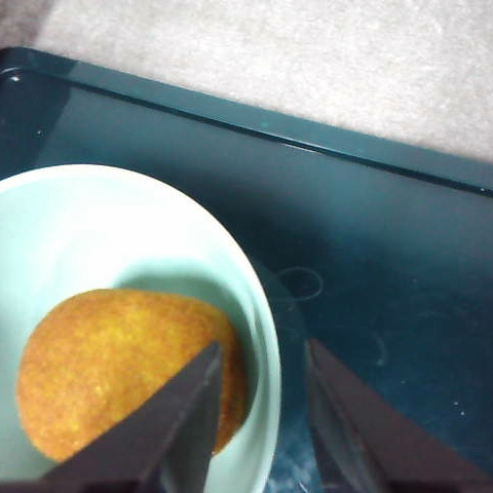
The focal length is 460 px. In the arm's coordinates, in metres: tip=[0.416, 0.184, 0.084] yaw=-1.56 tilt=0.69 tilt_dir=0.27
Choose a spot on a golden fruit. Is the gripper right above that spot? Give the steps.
Golden fruit: pixel (119, 370)
Going straight down, the gripper lands at: (264, 356)
Offset right in the image: about -0.035 m
Offset up in the image: about -0.004 m
Image right, in the arm's axes = (cos(yaw), sin(yaw)) = (cos(-1.56), sin(-1.56)) = (0.011, -1.000)
Image up, in the arm's axes = (-sin(yaw), cos(yaw)) = (1.000, 0.011)
Move = offset right * image right + offset up * image up = -0.035 * (0.011, -1.000) + (-0.004) * (1.000, 0.011) = (-0.004, 0.035) m
Goal = tip + move = (0.416, 0.184) + (-0.004, 0.035) = (0.412, 0.219) m
Distance to move = sqrt((-0.004)^2 + 0.035^2) = 0.035 m
Lined up (within 0.02 m)? 0.035 >= 0.02, so no
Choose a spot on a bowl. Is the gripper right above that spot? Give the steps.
Bowl: pixel (47, 236)
Going straight down, the gripper lands at: (264, 356)
Offset right in the image: about -0.074 m
Offset up in the image: about 0.039 m
Image right, in the arm's axes = (cos(yaw), sin(yaw)) = (cos(-1.56), sin(-1.56)) = (0.011, -1.000)
Image up, in the arm's axes = (-sin(yaw), cos(yaw)) = (1.000, 0.011)
Move = offset right * image right + offset up * image up = -0.074 * (0.011, -1.000) + 0.039 * (1.000, 0.011) = (0.038, 0.074) m
Goal = tip + move = (0.416, 0.184) + (0.038, 0.074) = (0.454, 0.258) m
Distance to move = sqrt(0.038^2 + 0.074^2) = 0.083 m
Lined up (within 0.02 m)? 0.083 >= 0.02, so no
